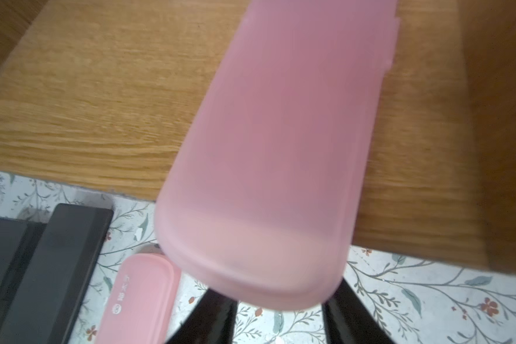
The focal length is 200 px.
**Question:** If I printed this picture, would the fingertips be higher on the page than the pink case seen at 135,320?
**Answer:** yes

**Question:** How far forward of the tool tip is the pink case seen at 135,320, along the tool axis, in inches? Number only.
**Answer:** 2.8

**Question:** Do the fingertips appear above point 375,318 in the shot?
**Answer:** yes

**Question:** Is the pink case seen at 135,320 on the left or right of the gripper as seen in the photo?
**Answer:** left

